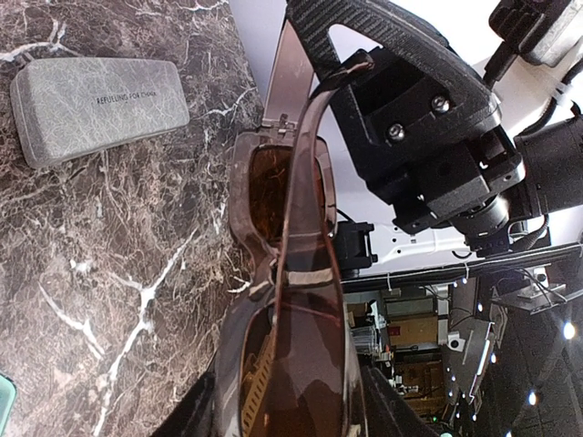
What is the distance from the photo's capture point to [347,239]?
44.7 centimetres

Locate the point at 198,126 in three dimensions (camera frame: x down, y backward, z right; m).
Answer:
(-0.111, -0.350, -0.101)

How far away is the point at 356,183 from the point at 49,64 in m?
0.60

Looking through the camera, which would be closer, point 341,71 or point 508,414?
point 341,71

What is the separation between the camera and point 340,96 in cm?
11.3

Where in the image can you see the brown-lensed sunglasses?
(290, 196)

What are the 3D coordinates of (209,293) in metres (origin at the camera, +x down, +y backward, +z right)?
(0.079, -0.324, -0.080)

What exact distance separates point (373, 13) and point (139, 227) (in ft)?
0.77

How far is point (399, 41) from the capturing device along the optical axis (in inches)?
3.57

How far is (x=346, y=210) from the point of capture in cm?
70.2

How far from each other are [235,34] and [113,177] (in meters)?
0.39

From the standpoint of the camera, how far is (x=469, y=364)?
60.7 centimetres

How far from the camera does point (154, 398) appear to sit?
221 mm

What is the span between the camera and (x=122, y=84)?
197 mm

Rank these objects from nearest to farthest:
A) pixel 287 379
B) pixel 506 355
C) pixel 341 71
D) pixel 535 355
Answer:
pixel 287 379 < pixel 341 71 < pixel 535 355 < pixel 506 355

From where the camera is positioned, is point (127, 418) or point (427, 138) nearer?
point (427, 138)

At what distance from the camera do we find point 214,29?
0.41 metres

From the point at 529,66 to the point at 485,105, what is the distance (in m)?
0.05
